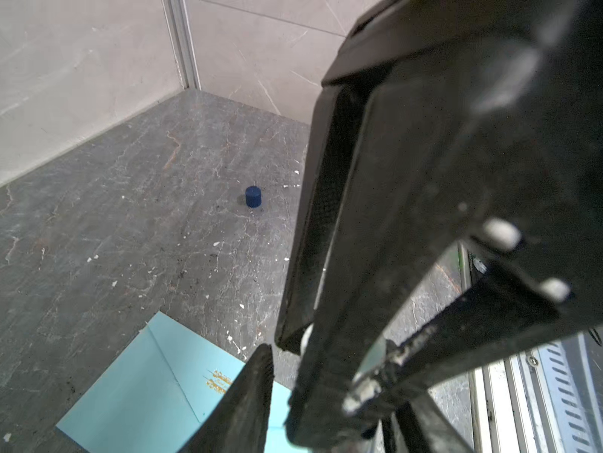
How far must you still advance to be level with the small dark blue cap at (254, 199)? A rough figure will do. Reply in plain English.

The approach depth from the fingertips to the small dark blue cap at (254, 199) is about 32 centimetres.

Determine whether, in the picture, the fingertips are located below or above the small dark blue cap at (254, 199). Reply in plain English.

In the picture, the fingertips are below the small dark blue cap at (254, 199).

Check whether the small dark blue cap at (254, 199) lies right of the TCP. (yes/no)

No.

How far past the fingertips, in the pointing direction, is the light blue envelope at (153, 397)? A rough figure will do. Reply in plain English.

Along the gripper's pointing direction, the light blue envelope at (153, 397) lies ahead of the fingertips by 9 centimetres.

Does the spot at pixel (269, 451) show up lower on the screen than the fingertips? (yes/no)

Yes.

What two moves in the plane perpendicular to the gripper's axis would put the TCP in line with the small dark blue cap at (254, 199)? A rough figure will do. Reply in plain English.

To center the small dark blue cap at (254, 199) on the tool axis, the gripper moves 11 centimetres to the left and 8 centimetres down.

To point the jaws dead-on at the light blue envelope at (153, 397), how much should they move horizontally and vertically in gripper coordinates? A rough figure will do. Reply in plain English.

Aligning the claw with the light blue envelope at (153, 397) in the tool frame takes 17 centimetres to the left and 17 centimetres down.

